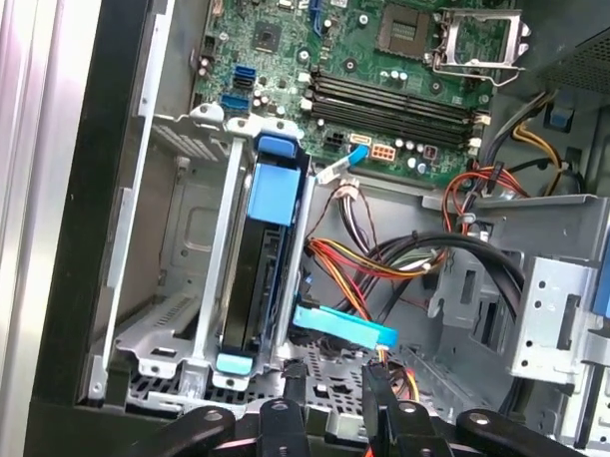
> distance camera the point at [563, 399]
roughly 20.2 cm
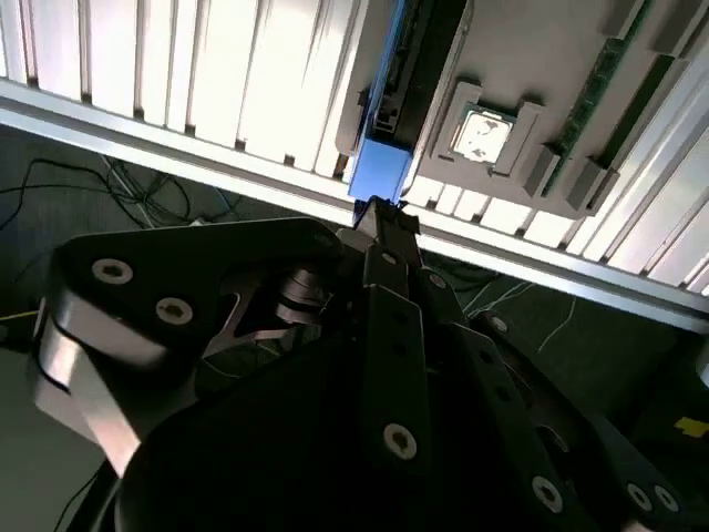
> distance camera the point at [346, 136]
roughly 32.5 cm
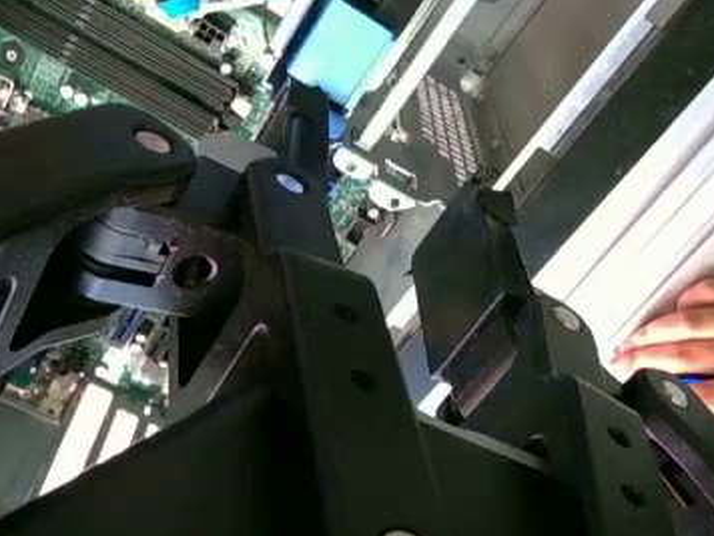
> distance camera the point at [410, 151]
roughly 27.1 cm
